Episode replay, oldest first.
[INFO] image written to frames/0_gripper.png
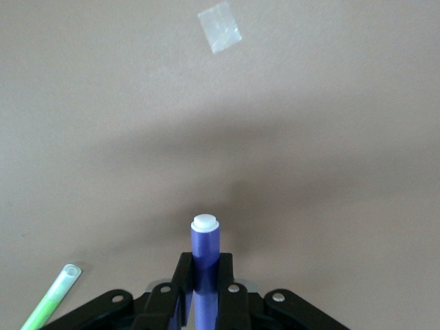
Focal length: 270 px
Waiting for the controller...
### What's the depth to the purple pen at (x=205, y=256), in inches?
5.7 inches

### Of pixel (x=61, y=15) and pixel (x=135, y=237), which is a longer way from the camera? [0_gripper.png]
pixel (x=135, y=237)

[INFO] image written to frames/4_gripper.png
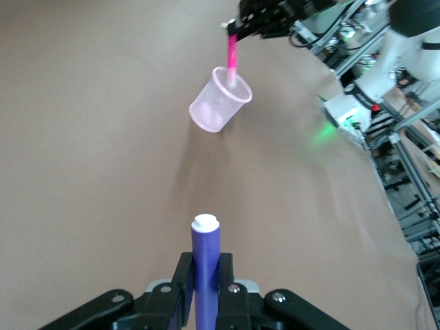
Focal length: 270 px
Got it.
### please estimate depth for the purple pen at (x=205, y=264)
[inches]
5.7 inches

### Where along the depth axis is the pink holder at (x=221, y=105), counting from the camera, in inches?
19.6 inches

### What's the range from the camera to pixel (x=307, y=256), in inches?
19.6 inches

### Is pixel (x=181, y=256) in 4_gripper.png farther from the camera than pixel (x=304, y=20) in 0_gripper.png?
no

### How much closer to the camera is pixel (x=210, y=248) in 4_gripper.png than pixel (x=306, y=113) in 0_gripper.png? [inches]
2.8 inches

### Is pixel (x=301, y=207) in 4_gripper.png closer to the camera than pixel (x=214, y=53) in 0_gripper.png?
no

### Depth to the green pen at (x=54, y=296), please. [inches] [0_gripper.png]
9.9 inches

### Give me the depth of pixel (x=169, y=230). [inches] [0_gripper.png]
9.5 inches

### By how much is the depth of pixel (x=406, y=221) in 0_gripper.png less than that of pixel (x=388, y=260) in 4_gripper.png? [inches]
17.2 inches

